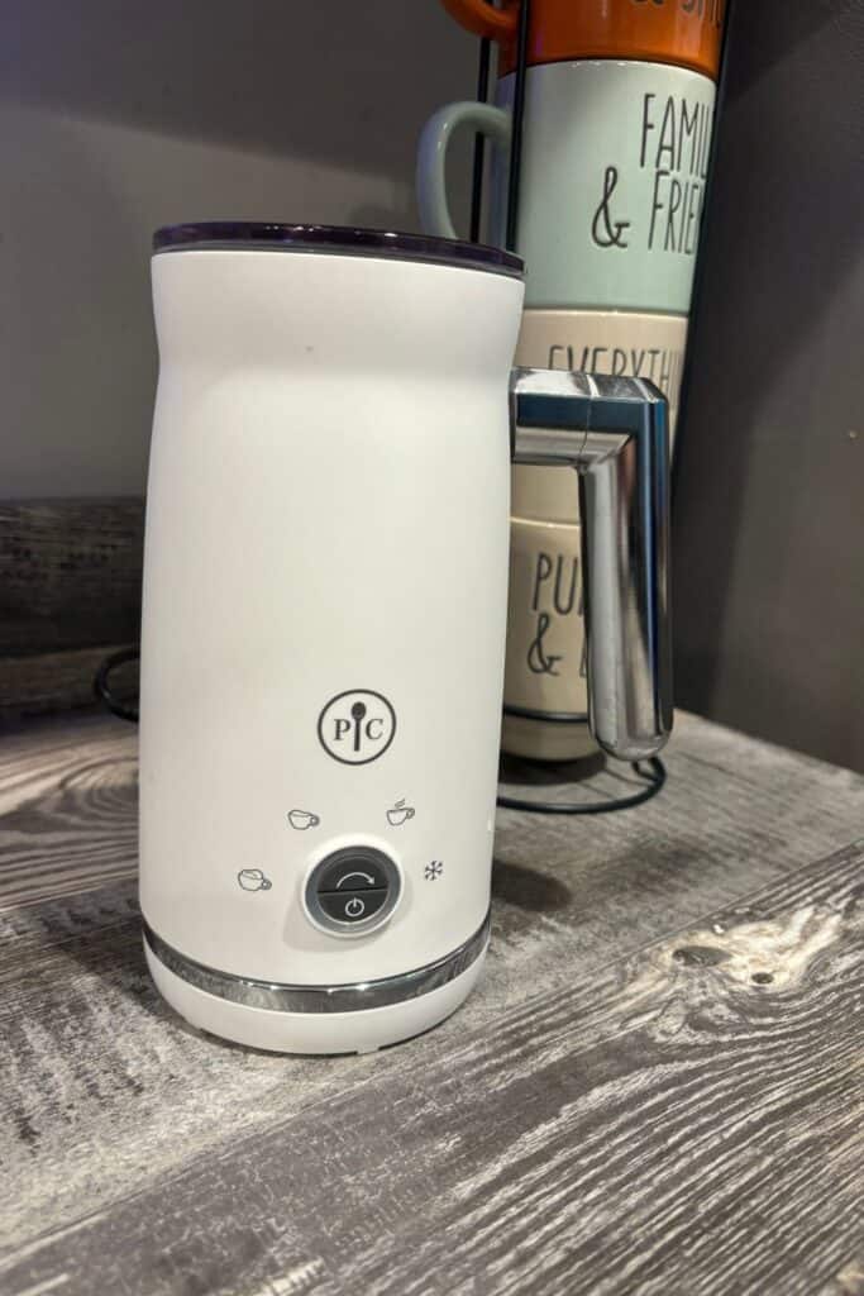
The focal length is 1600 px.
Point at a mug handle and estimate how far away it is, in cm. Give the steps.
Location: (438, 158)
Opposite edges: (420, 223), (475, 101)
Size in pixels = sqrt((475 - 420)**2 + (223 - 101)**2) = 134 px
Physical size ~ 4.8 cm
Depth = focal length * physical size / size in pixels = 1600 * 4.8 / 134 = 57.3 cm
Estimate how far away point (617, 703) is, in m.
0.490
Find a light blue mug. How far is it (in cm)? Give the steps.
Location: (591, 181)
Opposite edges: (428, 124), (700, 218)
Size in pixels = sqrt((700 - 428)**2 + (218 - 124)**2) = 288 px
Physical size ~ 10.4 cm
Depth = focal length * physical size / size in pixels = 1600 * 10.4 / 288 = 57.8 cm
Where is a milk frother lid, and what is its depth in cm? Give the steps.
Location: (334, 244)
Opposite edges: (158, 230), (519, 257)
Size in pixels = sqrt((519 - 158)**2 + (257 - 230)**2) = 362 px
Physical size ~ 9.4 cm
Depth = focal length * physical size / size in pixels = 1600 * 9.4 / 362 = 41.5 cm
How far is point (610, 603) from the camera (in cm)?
48.2
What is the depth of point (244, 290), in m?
0.416
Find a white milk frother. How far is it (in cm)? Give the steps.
Location: (356, 618)
Opposite edges: (304, 1046), (400, 236)
Size in pixels = sqrt((400 - 304)**2 + (1046 - 236)**2) = 816 px
Physical size ~ 22.5 cm
Depth = focal length * physical size / size in pixels = 1600 * 22.5 / 816 = 44.1 cm
